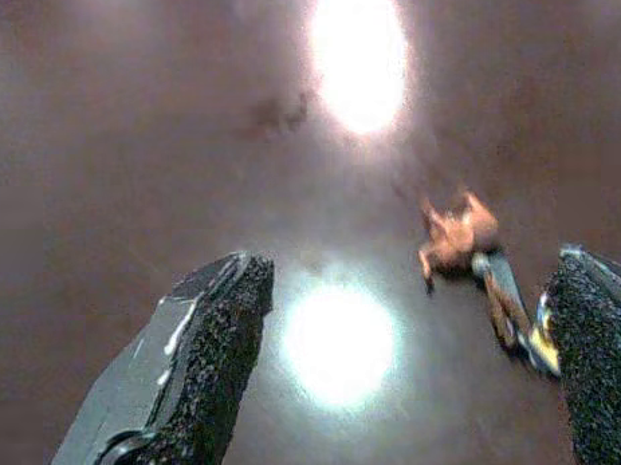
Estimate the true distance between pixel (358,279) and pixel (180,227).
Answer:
8.5 cm
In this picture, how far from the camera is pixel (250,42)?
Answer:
35.3 cm
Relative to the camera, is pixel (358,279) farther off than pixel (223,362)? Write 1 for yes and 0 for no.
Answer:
1
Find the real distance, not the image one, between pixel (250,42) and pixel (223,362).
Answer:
30.3 cm
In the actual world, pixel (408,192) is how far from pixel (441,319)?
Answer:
6.4 cm
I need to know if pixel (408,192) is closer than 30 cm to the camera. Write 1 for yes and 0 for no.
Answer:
1
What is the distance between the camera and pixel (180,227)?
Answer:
24.4 cm
